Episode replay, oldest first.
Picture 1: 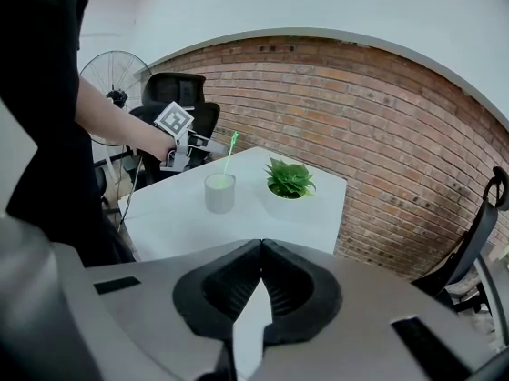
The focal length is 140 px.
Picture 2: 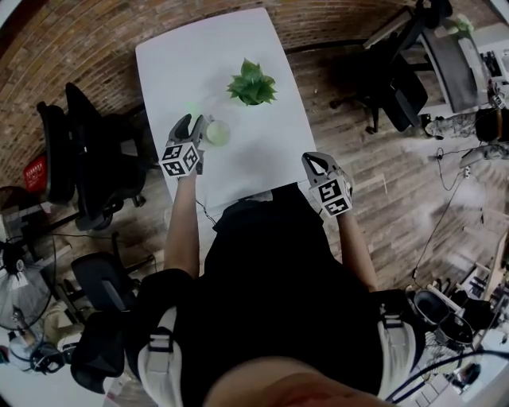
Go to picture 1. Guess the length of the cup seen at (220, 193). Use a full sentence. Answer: The true length of the cup seen at (220, 193), not its pixel size, is 11.6cm.
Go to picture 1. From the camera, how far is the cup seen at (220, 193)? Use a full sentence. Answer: The distance between the lens and the cup seen at (220, 193) is 35.2cm.
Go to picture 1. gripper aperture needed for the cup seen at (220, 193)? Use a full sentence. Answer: A gripper closing on the cup seen at (220, 193) needs an opening of about 8.0cm.
